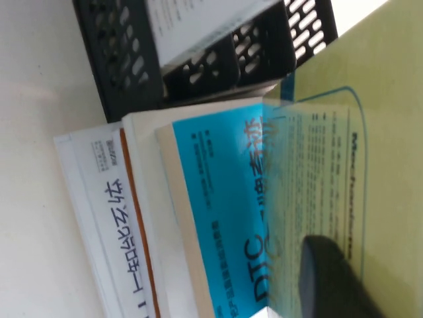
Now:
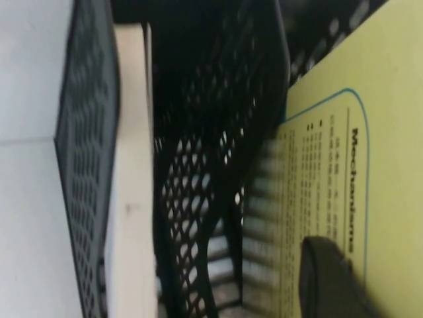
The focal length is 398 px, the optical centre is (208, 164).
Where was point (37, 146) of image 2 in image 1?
out of view
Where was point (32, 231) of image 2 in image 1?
out of view
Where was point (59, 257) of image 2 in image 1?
out of view
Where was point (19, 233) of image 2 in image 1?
out of view
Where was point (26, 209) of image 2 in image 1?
out of view
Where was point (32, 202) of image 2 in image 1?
out of view
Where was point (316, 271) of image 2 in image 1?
on the gripper
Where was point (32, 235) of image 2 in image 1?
out of view
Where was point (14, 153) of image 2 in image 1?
out of view
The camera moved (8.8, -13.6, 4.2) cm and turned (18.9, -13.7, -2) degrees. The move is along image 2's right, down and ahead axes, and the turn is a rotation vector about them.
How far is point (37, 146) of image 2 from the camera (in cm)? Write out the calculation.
In image 1: out of view, so can't triangulate
Depth by eye ≈ 42.4 cm
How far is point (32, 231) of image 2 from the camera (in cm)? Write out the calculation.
In image 1: out of view, so can't triangulate
Depth by eye ≈ 39.2 cm
